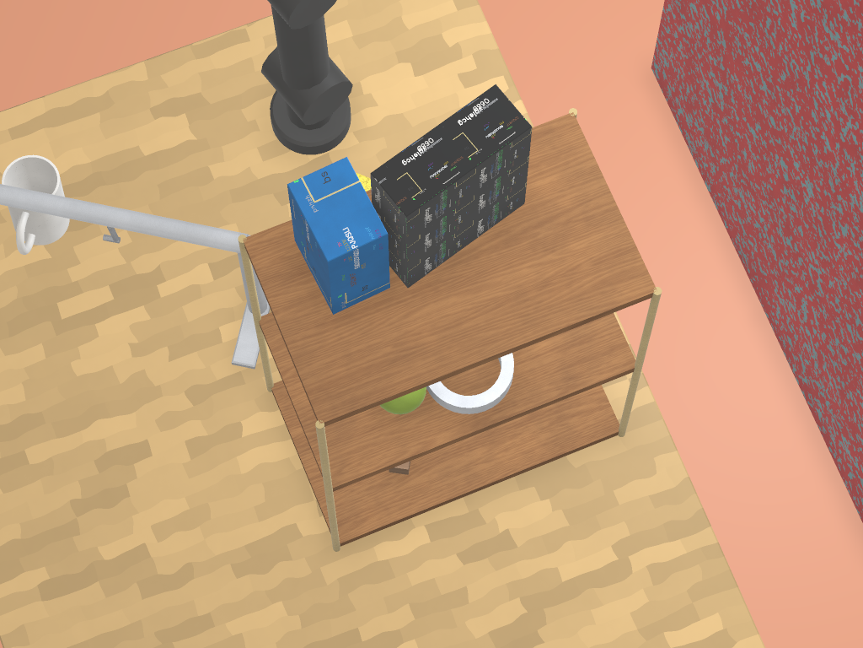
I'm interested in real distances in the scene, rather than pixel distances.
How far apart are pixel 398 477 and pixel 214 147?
1.675 ft

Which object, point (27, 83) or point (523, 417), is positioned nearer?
point (523, 417)

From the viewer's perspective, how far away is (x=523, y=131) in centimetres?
252.8

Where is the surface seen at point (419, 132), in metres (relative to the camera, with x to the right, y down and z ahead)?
(-0.016, -0.249, 3.323)

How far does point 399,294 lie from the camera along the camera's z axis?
269.1cm

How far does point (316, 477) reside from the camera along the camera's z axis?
315.4 cm

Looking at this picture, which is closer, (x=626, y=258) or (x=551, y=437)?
(x=626, y=258)

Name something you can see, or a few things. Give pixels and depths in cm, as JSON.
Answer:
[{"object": "mug", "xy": [31, 221], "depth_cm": 310.3}]

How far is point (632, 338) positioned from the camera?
394.5 cm

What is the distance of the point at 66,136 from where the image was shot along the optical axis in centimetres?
332.0

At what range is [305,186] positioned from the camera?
2559 millimetres

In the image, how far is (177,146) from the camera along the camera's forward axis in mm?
3316

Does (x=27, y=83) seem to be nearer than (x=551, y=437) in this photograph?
No

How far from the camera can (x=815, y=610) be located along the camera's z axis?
380.5 cm

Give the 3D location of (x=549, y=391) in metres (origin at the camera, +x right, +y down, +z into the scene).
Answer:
(0.135, 0.077, 2.924)

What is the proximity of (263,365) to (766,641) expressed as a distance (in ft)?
3.499

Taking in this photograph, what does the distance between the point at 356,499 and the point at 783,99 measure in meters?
0.832

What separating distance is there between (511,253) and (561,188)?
0.092m
